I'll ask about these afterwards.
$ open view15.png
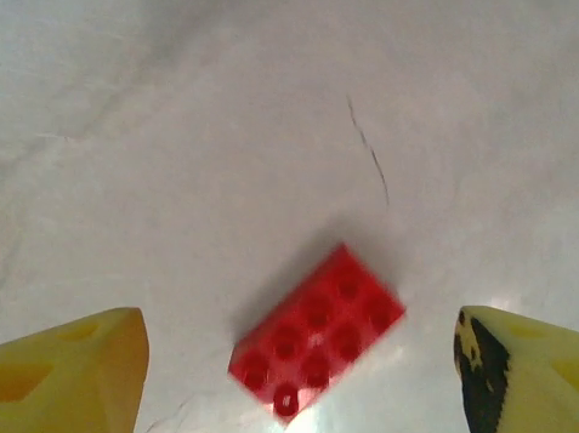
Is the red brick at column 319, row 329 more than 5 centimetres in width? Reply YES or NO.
NO.
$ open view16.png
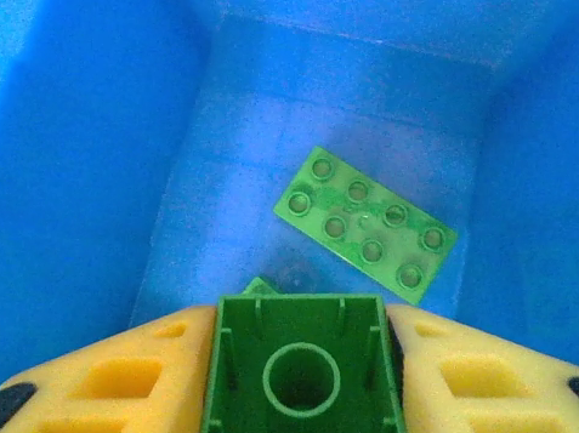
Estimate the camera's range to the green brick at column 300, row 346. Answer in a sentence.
Measured from the camera, the green brick at column 300, row 346 is 7.9 centimetres away.
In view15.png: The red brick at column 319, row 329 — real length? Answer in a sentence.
The object referred to as the red brick at column 319, row 329 is roughly 6.3 centimetres long.
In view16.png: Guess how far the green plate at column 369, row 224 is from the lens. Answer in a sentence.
The depth at the green plate at column 369, row 224 is 17.7 centimetres.
